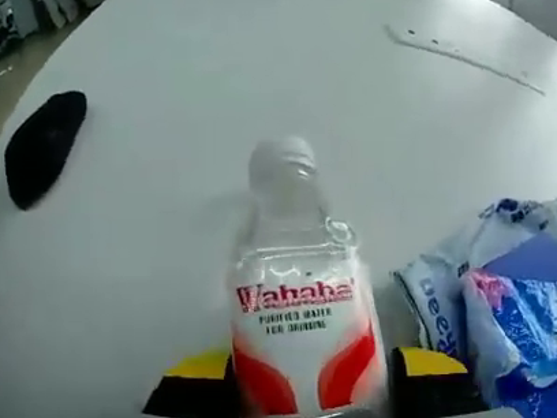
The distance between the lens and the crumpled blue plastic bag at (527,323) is 4 in.
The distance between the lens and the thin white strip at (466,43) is 12 in.
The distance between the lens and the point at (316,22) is 11 in.
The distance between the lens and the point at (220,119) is 8 in.
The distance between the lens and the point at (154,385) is 4 in.
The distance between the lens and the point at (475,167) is 7 in.
